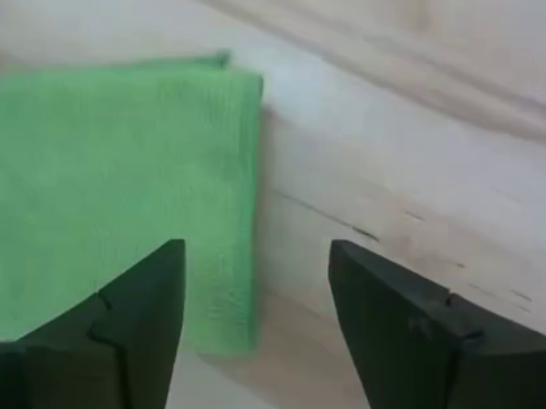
fingers to the green towel seen at (38, 172) how far

Estimated at 102mm.

